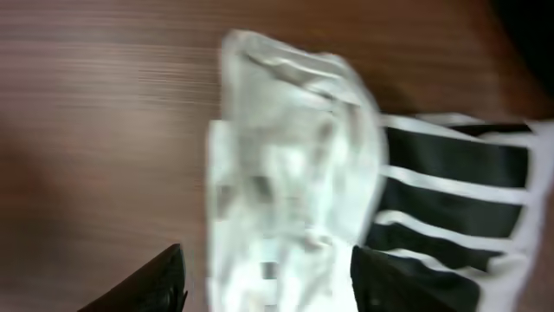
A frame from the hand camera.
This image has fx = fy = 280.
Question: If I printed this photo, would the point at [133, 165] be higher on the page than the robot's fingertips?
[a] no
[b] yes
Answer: b

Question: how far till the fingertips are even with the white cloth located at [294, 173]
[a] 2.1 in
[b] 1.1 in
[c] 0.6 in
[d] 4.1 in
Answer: d

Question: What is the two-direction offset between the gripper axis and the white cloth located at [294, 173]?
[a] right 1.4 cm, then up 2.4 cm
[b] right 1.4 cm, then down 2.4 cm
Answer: b

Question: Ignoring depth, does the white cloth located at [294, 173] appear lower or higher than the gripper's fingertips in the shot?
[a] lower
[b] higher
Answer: b

